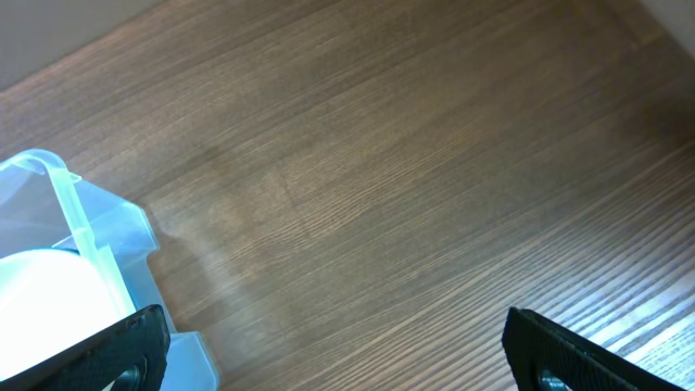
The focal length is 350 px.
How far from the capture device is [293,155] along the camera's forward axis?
16.34 inches

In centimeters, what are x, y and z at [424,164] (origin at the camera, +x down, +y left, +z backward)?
(-3.4, -9.1, -40.3)

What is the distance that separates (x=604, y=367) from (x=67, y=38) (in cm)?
60.1

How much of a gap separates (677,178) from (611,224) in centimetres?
9.1

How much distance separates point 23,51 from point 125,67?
0.374 feet

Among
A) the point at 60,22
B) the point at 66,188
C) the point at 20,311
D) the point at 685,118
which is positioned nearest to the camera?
the point at 66,188

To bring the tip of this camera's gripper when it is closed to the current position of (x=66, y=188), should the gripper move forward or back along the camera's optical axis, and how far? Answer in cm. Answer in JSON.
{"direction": "forward", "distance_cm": 18.6}

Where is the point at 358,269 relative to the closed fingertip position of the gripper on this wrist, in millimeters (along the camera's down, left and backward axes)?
(47, -16, -288)

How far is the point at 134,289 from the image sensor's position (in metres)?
0.37

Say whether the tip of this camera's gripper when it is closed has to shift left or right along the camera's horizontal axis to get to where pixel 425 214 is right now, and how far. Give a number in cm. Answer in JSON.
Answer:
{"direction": "right", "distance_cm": 9.0}

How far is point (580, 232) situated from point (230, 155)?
40.2 cm

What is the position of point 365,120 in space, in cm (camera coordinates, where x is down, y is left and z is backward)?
(-8.8, -2.5, -41.9)

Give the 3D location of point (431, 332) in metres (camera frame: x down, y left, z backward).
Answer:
(0.144, -0.091, -0.364)

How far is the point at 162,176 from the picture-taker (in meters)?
0.42

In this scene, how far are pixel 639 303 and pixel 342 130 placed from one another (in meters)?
0.36

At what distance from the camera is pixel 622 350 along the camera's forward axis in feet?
1.15

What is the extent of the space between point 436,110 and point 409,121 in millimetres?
34

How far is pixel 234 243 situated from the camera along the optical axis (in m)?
0.40

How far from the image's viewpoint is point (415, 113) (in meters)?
0.42

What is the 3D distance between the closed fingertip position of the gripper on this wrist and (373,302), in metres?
0.29

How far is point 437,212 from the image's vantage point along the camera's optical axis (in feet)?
1.28

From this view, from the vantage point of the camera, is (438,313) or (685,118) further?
(685,118)

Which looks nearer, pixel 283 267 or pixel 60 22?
pixel 283 267

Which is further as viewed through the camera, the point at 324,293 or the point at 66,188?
the point at 324,293

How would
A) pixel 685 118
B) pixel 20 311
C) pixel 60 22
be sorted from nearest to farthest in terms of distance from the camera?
1. pixel 20 311
2. pixel 685 118
3. pixel 60 22

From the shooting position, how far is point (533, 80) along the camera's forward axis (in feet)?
1.37

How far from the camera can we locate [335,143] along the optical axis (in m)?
0.41
